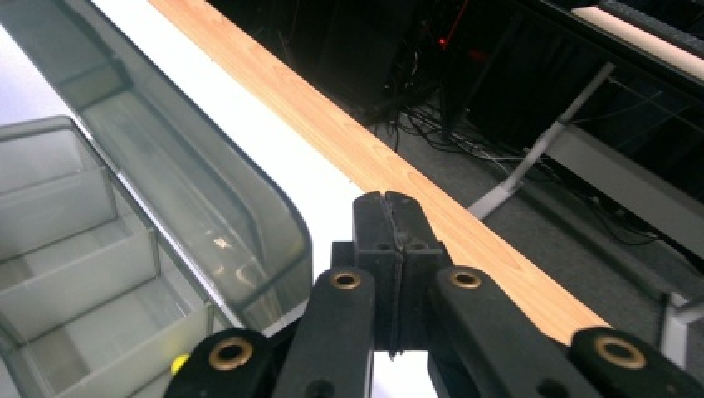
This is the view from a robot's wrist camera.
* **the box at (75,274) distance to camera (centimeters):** 15.4
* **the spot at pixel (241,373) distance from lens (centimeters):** 5.2
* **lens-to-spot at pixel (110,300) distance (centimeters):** 18.3
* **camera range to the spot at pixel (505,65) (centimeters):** 166.3
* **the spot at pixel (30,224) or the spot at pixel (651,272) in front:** spot at pixel (30,224)
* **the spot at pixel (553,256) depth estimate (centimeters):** 142.0
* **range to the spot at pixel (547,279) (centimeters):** 32.3
